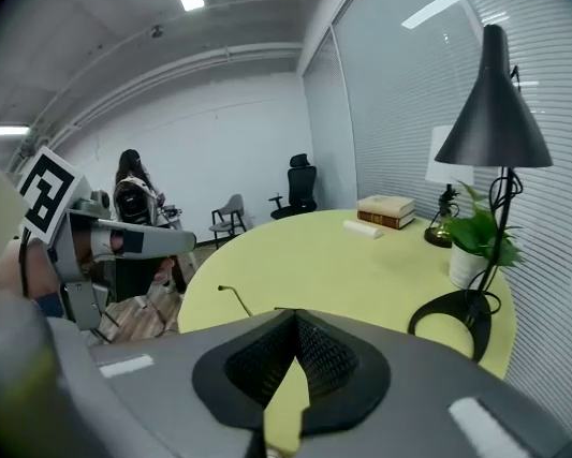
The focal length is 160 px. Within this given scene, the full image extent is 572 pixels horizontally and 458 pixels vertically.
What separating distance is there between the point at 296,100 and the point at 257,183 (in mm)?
1428

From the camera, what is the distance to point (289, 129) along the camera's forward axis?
218.1 centimetres

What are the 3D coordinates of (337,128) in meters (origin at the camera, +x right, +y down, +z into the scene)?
(0.505, -1.014, 1.411)

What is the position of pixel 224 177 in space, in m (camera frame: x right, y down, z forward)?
(-0.940, -0.782, 2.346)

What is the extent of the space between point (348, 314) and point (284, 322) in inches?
9.62

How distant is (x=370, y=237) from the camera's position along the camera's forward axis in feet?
1.78

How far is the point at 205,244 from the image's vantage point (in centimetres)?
262.0

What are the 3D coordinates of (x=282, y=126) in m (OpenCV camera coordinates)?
(-0.065, -1.529, 2.161)

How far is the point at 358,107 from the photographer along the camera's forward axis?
995 millimetres

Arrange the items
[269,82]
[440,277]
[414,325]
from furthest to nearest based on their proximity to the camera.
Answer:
[269,82]
[440,277]
[414,325]

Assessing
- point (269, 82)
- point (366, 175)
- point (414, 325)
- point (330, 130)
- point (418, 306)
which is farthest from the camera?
point (269, 82)

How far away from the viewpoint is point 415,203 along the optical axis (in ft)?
2.46

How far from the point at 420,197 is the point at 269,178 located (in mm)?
2052

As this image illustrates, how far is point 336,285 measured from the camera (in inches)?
14.23

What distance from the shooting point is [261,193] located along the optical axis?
2.48 meters

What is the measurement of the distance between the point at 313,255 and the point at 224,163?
231.0 cm

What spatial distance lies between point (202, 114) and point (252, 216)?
5.854 feet

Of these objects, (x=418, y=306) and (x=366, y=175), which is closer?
(x=418, y=306)

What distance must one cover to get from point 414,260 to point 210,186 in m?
2.62

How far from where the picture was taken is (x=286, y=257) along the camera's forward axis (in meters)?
0.53

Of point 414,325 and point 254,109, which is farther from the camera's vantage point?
point 254,109

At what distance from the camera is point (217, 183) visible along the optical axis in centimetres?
236.3

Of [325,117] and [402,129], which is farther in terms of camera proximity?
[325,117]
